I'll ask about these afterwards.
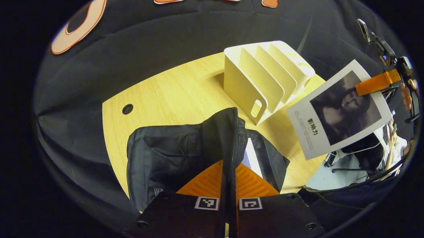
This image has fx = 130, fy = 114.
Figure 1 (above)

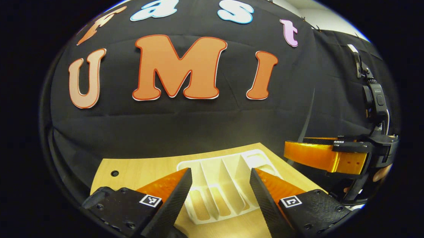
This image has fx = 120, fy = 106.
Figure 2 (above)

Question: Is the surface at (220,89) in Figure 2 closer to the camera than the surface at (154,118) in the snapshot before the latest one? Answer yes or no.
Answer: No.

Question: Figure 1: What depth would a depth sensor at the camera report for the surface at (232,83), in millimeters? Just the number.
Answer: 435

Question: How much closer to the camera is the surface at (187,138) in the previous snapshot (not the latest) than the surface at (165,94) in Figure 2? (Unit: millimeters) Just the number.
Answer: 91

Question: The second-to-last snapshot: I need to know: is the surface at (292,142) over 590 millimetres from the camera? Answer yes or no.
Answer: No.

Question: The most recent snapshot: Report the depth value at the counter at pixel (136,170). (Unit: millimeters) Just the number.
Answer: 528

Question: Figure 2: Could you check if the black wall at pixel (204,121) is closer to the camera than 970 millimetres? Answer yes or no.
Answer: Yes.

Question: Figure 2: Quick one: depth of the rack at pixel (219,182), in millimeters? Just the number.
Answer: 468

